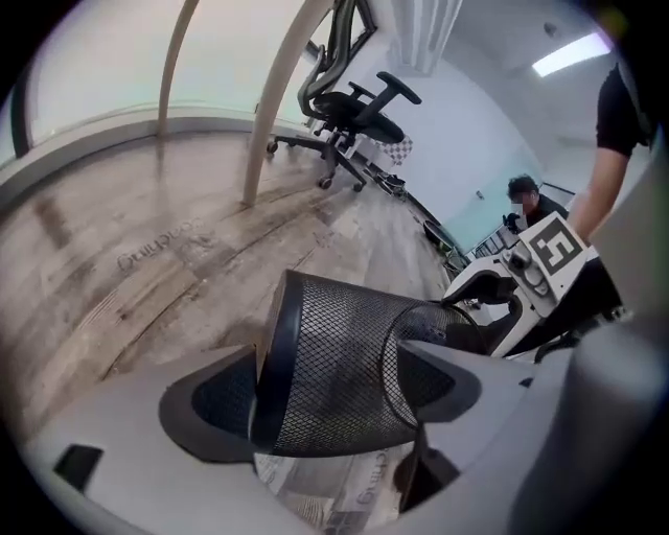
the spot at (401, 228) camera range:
113.6cm
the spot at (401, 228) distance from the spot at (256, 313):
117.3cm
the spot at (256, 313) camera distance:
26.1cm
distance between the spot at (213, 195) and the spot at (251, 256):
23.8cm
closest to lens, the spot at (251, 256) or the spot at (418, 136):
the spot at (251, 256)
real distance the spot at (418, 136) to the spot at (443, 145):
49.0cm
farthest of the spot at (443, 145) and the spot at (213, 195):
the spot at (443, 145)
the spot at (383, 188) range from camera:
173.3cm
